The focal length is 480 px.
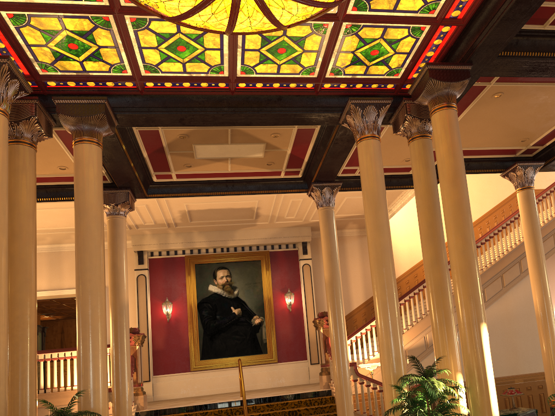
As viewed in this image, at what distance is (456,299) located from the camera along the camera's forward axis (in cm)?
585

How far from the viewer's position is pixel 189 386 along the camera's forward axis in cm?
1329

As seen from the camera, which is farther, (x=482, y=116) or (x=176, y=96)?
(x=482, y=116)

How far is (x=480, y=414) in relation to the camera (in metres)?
5.28

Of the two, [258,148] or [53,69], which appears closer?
[53,69]

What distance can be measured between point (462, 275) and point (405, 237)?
10061 mm

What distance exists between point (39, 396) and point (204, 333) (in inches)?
196

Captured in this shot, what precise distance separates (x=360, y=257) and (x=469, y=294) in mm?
9616

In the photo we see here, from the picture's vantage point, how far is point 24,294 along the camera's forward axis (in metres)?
6.06

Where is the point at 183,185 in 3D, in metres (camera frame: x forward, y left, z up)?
(10.48, 1.97, 0.44)

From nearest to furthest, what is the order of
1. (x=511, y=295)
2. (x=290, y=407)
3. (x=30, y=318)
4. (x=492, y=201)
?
(x=30, y=318)
(x=290, y=407)
(x=511, y=295)
(x=492, y=201)

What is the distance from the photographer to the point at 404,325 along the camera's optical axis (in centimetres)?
1089

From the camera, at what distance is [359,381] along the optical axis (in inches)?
362

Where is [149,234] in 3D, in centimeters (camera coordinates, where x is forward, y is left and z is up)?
(1428, 369, -80)

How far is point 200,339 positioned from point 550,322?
9264 mm

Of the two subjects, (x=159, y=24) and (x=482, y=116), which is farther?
(x=482, y=116)

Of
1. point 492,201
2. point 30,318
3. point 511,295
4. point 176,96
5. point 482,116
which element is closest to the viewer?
point 30,318

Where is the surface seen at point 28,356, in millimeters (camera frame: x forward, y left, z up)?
(5841, 3008, -1814)

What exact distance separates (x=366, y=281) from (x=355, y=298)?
2.20 ft

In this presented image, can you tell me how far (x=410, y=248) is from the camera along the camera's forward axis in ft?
51.2

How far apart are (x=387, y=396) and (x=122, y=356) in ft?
17.1

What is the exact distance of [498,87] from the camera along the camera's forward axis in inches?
308

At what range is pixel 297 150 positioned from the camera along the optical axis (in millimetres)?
9471
